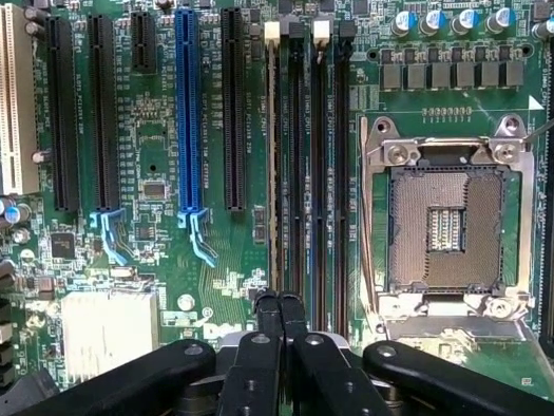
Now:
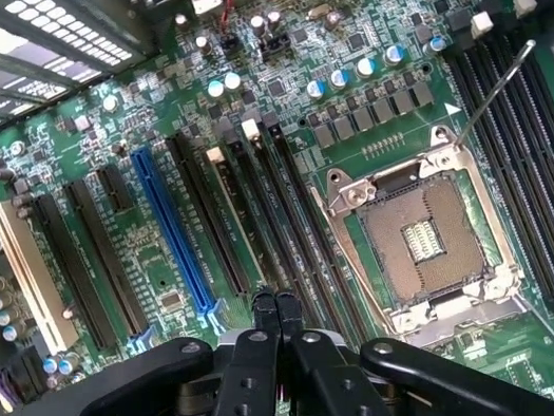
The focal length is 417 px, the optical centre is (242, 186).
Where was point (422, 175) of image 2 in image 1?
[474, 161]
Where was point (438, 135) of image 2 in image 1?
[508, 126]
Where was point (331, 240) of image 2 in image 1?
[352, 192]
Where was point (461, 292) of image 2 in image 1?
[461, 299]
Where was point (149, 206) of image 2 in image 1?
[172, 79]
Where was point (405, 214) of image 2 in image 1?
[439, 195]
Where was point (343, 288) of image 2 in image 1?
[342, 247]
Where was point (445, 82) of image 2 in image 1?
[540, 74]
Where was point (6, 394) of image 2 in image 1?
out of view
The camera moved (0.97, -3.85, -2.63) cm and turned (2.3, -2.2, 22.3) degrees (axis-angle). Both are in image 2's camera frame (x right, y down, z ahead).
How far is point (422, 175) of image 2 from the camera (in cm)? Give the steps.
In image 1: (474, 161)
Lens distortion: small
With the camera's turn undone = (474, 161) rotated by (-2.3, 2.2, -22.3) degrees = (469, 86)
Parallax in y = 86 − 175 = -89 px
Pixels from centre = 86 − 186 = -100 px
Depth = (focal length × move down − pixels from centre × move ahead) ÷ parallax = (417 × (-3.85) − (-100) × (-2.63)) ÷ (-89) = (-1605.45 − 263) ÷ (-89) = -1868.45 ÷ (-89) = 21.0 cm
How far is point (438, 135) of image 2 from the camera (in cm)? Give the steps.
In image 1: (508, 126)
Lens distortion: small
With the camera's turn undone = (508, 126) rotated by (-2.3, 2.2, -22.3) degrees = (487, 41)
Parallax in y = 41 − 135 = -94 px
Pixels from centre = 41 − 186 = -145 px
Depth = (focal length × move down − pixels from centre × move ahead) ÷ parallax = (417 × (-3.85) − (-145) × (-2.63)) ÷ (-94) = (-1605.45 − 381.35) ÷ (-94) = -1986.8 ÷ (-94) = 21.1 cm
